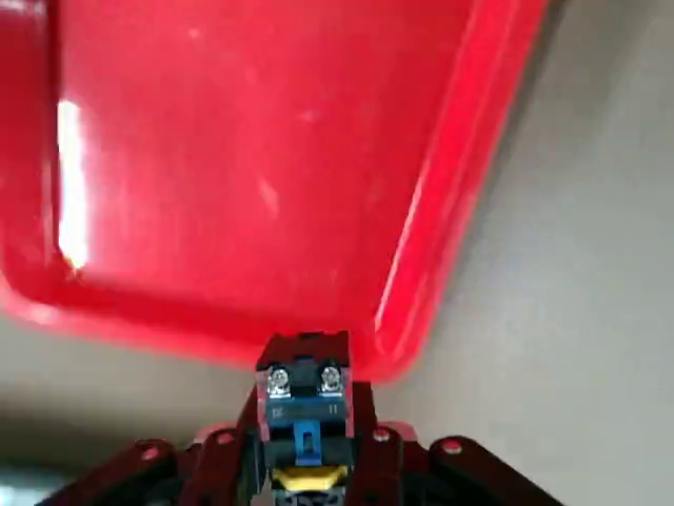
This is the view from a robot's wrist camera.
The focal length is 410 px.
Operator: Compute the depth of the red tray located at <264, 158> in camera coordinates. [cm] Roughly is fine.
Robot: 24 cm.
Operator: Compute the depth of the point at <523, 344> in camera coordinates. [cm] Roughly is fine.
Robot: 29 cm.
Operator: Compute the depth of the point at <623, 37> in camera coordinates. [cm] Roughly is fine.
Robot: 22 cm.
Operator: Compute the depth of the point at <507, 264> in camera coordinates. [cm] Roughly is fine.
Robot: 27 cm.
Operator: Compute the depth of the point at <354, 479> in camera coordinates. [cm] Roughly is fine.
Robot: 8 cm.
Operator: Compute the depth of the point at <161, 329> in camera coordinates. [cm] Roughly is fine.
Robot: 25 cm.
